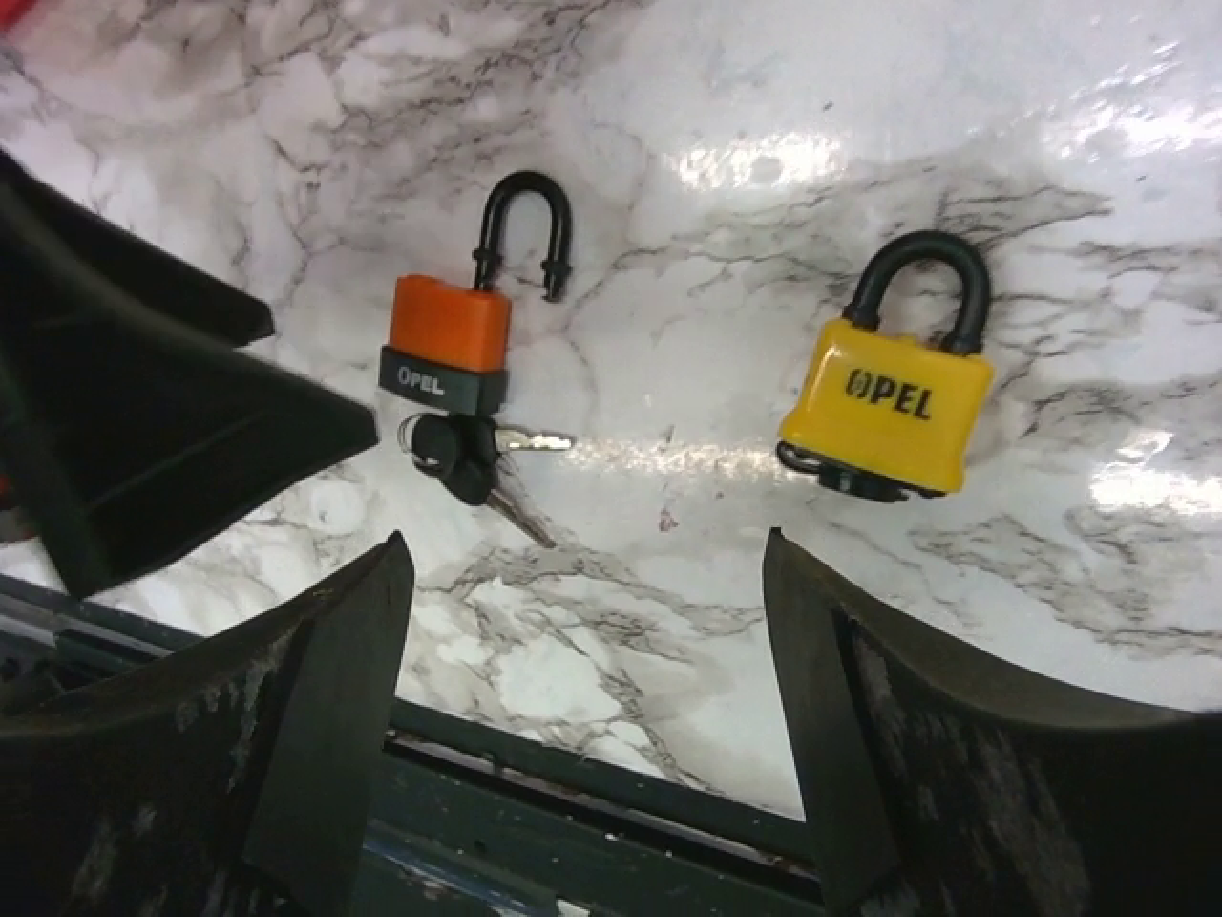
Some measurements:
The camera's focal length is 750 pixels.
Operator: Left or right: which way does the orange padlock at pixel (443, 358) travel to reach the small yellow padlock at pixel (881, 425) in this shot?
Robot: right
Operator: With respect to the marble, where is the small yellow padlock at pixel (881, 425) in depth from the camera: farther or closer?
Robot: closer
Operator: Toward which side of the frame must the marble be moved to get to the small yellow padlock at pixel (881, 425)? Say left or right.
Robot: right
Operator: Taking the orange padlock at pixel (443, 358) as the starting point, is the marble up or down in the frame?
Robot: up
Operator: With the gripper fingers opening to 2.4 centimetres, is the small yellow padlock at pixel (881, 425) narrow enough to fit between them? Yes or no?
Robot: no
